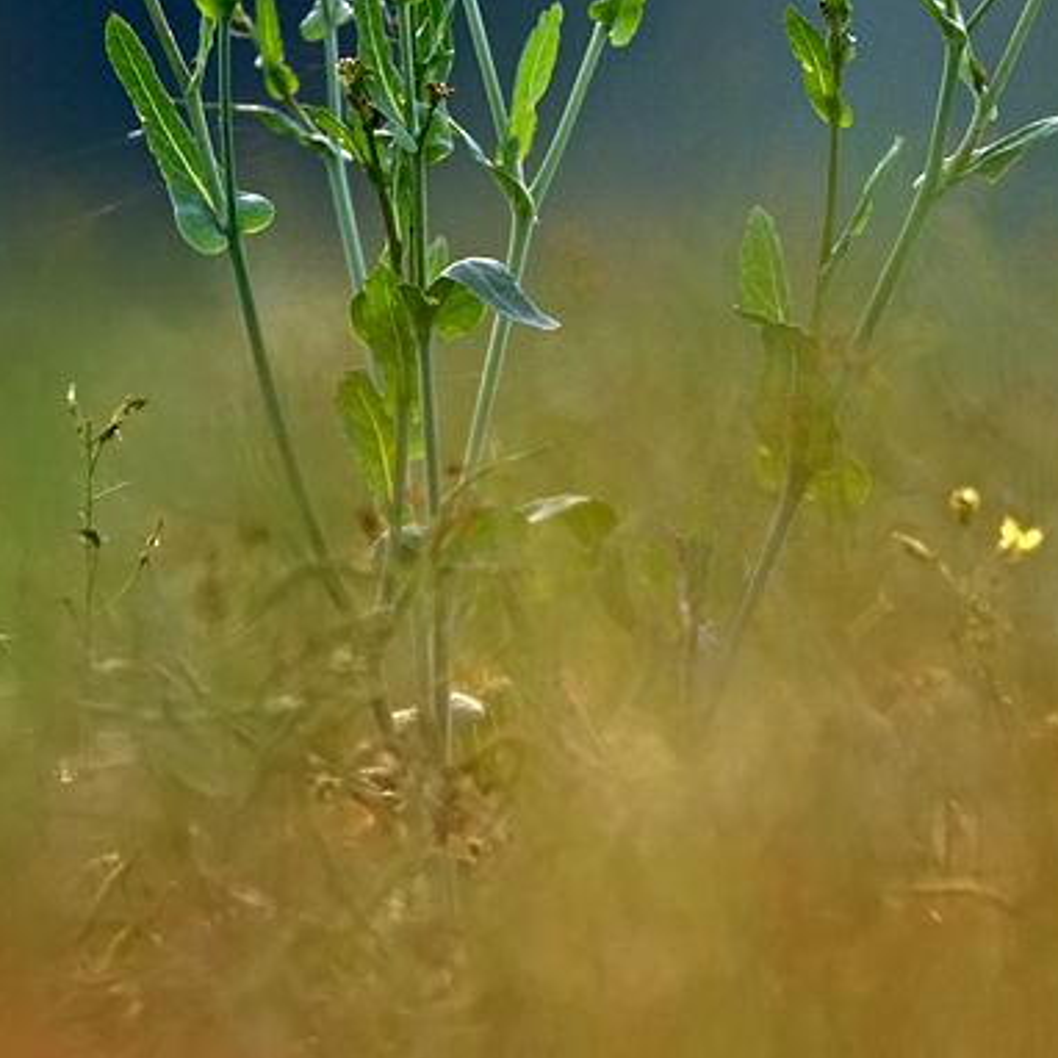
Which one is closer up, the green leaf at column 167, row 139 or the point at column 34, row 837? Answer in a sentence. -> The nearer one is the point at column 34, row 837.
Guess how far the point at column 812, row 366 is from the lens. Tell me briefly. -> Around 105.2 cm.
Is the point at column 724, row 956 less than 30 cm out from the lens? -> nope
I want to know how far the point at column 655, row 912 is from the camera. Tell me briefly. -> Looks like 76.4 cm.
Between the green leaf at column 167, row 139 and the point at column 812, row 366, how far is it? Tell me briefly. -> roughly 21.7 cm
